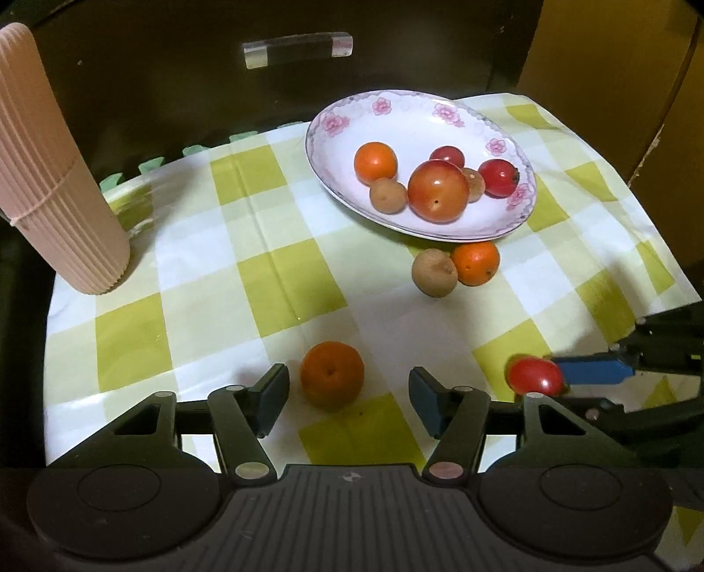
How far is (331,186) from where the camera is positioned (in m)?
0.205

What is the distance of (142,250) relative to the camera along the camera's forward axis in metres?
0.209

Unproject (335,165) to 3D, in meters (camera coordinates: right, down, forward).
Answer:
(-0.013, -0.102, 0.239)

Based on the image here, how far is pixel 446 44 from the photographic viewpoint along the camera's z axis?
253 mm

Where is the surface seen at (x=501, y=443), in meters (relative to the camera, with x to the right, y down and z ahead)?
(0.087, 0.083, 0.163)

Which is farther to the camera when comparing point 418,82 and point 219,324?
point 418,82

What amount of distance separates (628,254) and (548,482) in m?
0.305

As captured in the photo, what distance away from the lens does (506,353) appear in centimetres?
19.4

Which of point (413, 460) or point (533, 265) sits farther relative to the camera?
point (533, 265)

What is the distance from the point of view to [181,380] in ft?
0.556

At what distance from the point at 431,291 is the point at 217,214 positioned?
0.165 meters

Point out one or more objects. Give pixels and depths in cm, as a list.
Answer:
- orange (332, 374): 15.7 cm

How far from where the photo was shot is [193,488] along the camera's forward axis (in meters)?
0.052

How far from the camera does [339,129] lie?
0.842 ft

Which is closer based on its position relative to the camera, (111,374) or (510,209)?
(111,374)

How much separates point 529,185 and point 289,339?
8.46 inches

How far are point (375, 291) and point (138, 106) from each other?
25.7 cm

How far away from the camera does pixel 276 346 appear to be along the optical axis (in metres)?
0.186
